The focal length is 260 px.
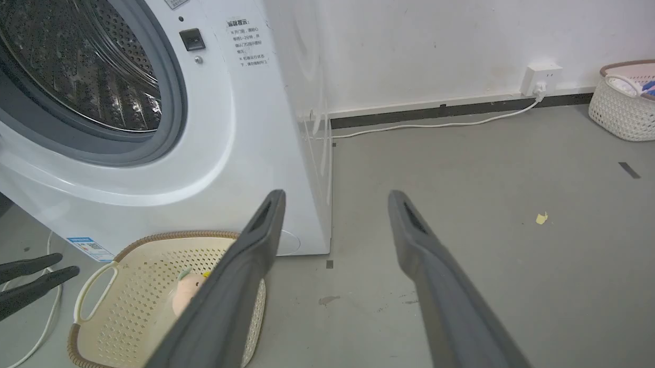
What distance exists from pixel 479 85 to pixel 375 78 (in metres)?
0.345

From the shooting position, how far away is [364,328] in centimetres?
49.4

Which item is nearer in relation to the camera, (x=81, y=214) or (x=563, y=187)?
(x=81, y=214)

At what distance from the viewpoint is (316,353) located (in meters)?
0.477

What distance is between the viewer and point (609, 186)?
624 mm

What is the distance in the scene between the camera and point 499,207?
636 mm

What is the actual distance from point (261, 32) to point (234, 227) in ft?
1.199

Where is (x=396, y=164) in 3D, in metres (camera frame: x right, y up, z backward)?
(0.212, 0.062, -0.800)

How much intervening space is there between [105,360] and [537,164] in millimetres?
1063

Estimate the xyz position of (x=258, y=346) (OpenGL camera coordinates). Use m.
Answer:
(-0.134, -0.315, -0.497)

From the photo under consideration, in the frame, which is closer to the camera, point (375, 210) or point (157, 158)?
point (157, 158)

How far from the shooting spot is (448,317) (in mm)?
63

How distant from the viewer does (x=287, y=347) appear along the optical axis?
1.606 feet

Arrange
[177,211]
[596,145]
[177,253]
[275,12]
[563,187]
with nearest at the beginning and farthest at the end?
[275,12]
[177,211]
[177,253]
[563,187]
[596,145]

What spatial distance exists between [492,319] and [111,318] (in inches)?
24.93

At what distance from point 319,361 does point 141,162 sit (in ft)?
1.529

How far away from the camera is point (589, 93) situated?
32.86 inches

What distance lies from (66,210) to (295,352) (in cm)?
53.1

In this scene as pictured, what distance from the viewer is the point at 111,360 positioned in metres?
0.417

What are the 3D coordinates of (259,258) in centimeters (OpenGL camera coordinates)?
(-2.2, -2.4, -8.4)

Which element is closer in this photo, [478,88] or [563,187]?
[563,187]

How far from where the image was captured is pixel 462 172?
2.409 ft

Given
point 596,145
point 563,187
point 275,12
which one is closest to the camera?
point 275,12
